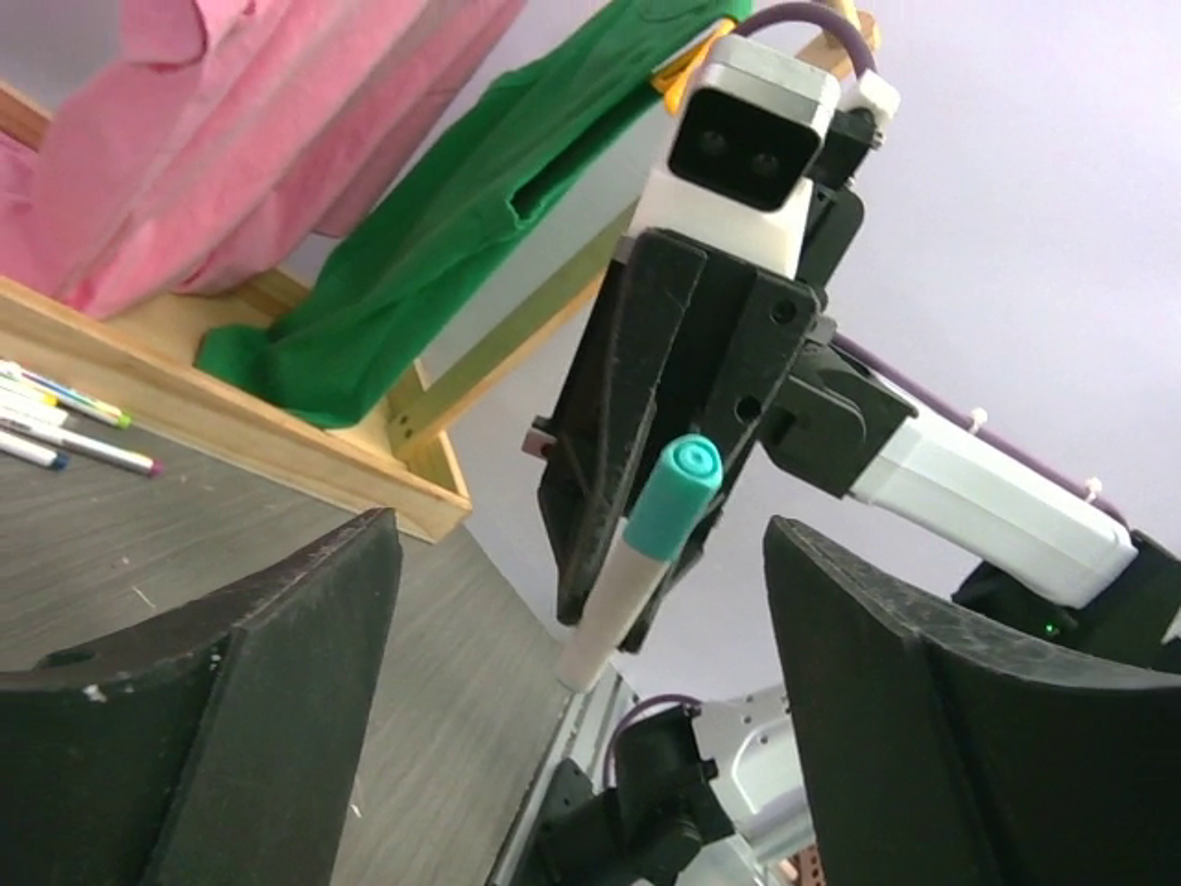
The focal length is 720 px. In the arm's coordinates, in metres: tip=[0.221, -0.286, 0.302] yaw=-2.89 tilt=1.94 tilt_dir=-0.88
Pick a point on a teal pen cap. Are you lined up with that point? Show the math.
Teal pen cap: pixel (683, 484)
Spot straight below the gripper: (580, 527)
Error right in the picture ≈ 0.004 m
Error up in the picture ≈ -0.007 m, after correcting for the viewing angle (in raw pixels, the point is above the landing spot)
Picture right, in the arm's axes = (cos(yaw), sin(yaw)) = (cos(-2.89), sin(-2.89)) = (-0.969, -0.249)
Picture up, in the arm's axes = (-sin(yaw), cos(yaw)) = (0.249, -0.969)
Move = error right × picture right + error up × picture up = 0.004 × (-0.969, -0.249) + (-0.007) × (0.249, -0.969) = (-0.006, 0.006) m
Goal = tip + move = (0.221, -0.286) + (-0.006, 0.006) = (0.215, -0.280) m
Distance to move = √((-0.006)² + 0.006²) = 0.008 m
Lined up (within 0.02 m)? 0.008 < 0.02, so yes
